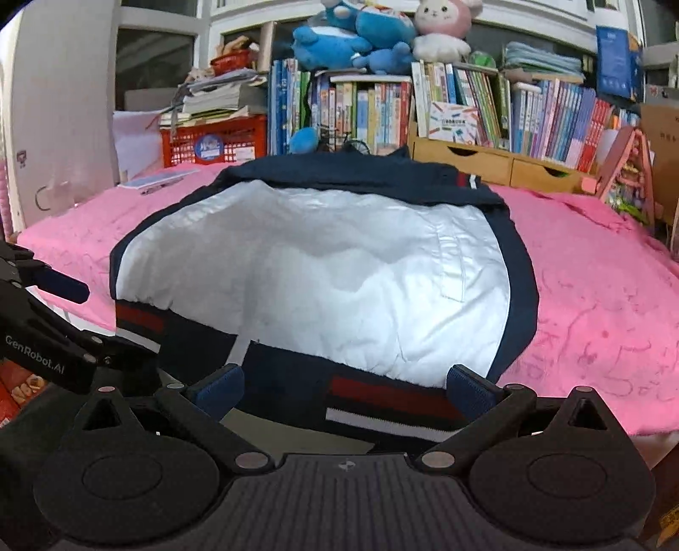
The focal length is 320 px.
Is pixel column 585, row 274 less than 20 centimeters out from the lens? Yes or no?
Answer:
no
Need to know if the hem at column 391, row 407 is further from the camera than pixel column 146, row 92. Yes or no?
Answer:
no
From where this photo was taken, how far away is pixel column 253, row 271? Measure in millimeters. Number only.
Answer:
231
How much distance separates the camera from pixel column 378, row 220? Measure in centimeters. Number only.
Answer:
32.4
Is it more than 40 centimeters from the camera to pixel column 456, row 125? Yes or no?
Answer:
yes
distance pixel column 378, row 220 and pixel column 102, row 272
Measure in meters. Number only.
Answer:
0.322
